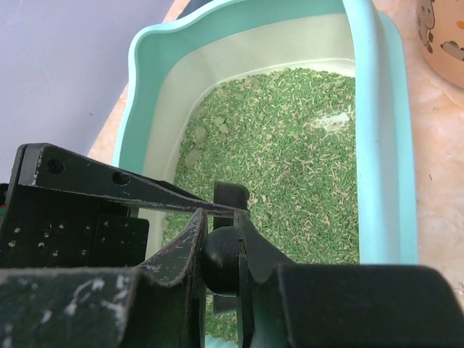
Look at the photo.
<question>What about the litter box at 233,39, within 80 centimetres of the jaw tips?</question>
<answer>Yes</answer>
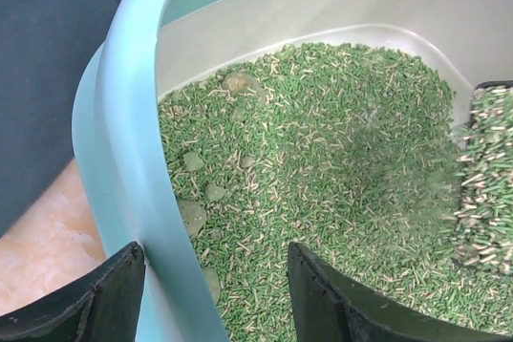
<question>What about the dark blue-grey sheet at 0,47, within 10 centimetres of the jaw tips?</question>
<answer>No</answer>
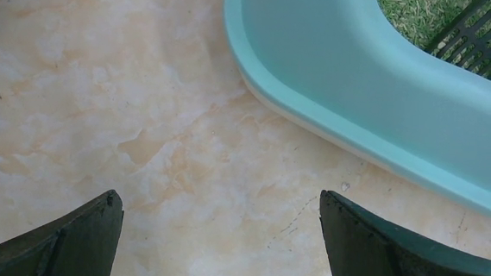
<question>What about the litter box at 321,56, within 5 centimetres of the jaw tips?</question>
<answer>No</answer>
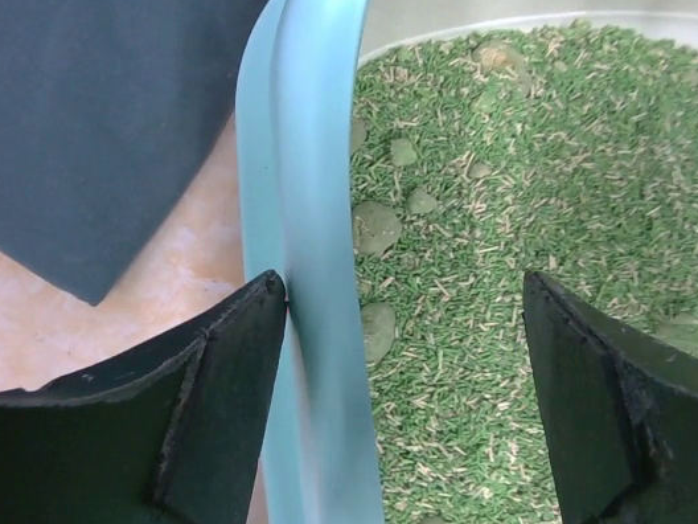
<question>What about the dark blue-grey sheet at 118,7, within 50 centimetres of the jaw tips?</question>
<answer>Yes</answer>
